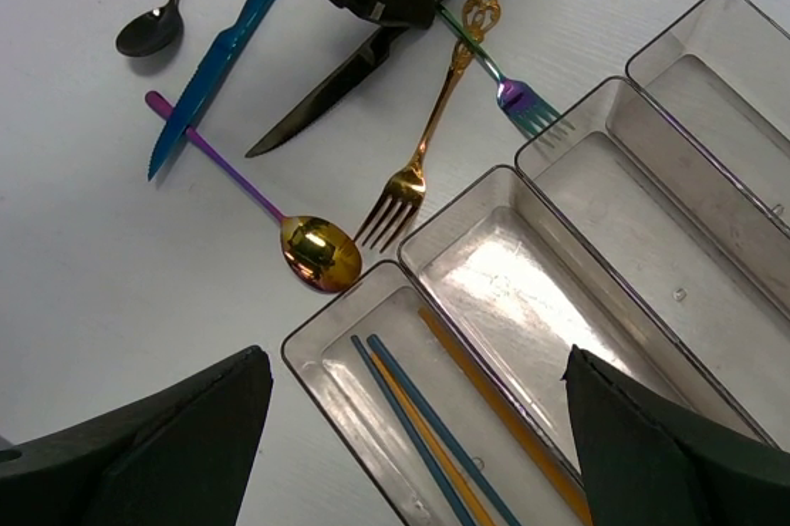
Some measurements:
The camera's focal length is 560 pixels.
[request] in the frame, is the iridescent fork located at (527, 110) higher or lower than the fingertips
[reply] Higher
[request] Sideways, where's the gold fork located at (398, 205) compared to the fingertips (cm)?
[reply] 2.2cm left
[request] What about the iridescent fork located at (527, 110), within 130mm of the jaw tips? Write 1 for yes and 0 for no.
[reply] 0
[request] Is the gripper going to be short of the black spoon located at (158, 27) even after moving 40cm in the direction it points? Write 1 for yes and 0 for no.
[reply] 0
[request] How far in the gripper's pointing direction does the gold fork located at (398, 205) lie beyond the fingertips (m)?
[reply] Roughly 0.191m
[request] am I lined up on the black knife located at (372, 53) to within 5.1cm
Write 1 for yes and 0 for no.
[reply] 0
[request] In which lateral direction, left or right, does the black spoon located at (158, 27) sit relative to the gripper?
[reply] Left
